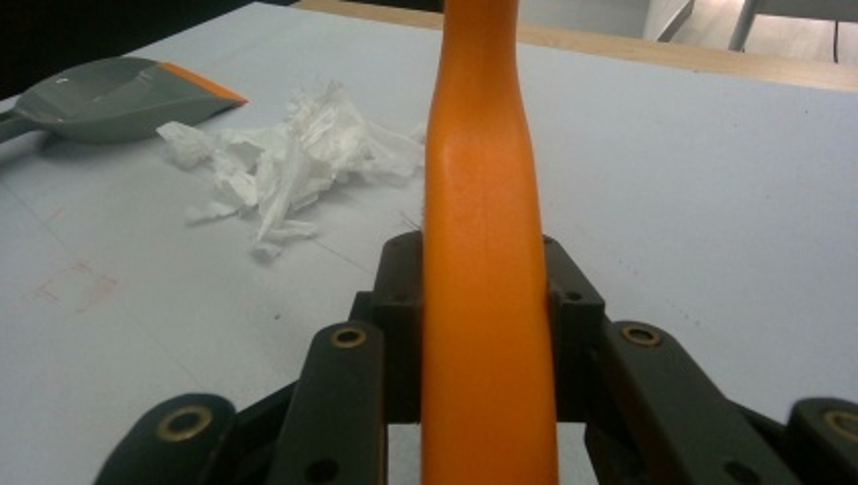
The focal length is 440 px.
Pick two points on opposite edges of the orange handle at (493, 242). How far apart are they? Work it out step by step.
Actual span ≈ 2.1 cm
Edge pixels: (426, 244), (541, 241)
Apparent span = √((541 - 426)² + (244 - 241)²) = 115 px
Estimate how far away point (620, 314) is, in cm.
19.8
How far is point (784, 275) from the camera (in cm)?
20.3
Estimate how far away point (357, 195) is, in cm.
28.4
